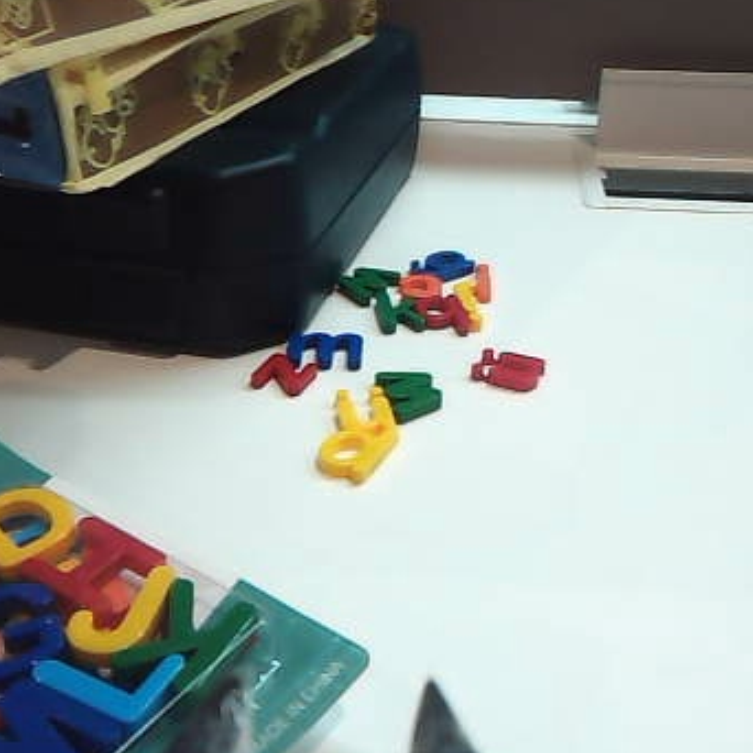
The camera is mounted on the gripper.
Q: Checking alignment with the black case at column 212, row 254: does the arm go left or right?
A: Left
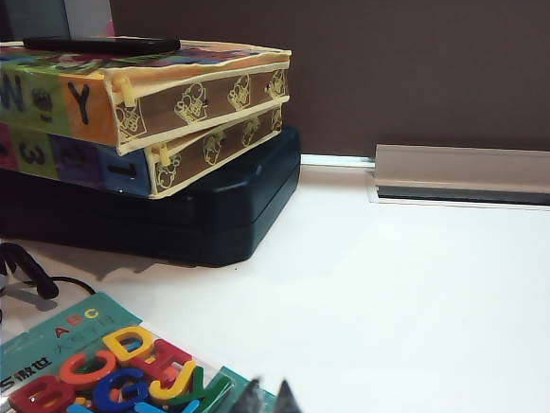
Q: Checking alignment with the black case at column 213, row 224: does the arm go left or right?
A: Left
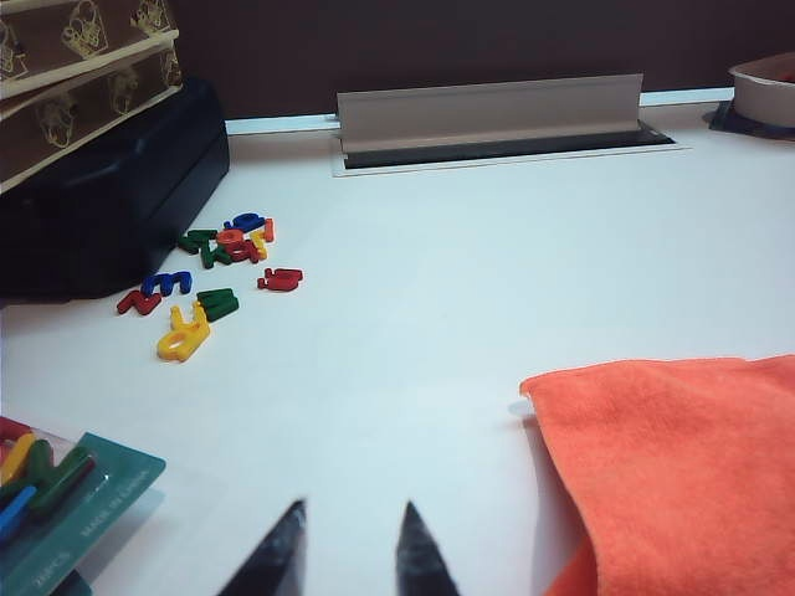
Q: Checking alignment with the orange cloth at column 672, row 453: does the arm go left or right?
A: Right
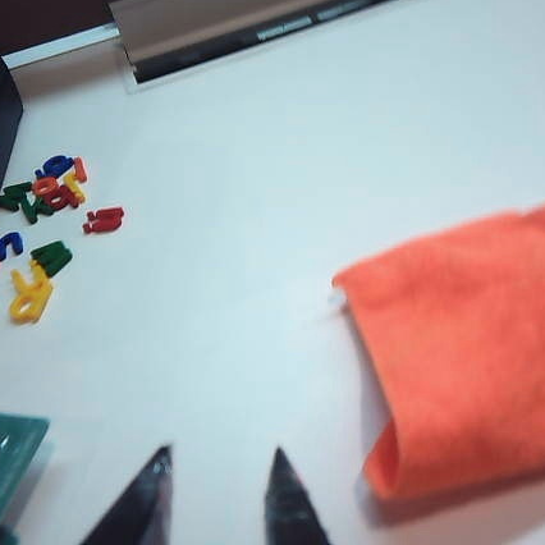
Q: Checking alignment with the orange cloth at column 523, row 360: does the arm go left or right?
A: Right
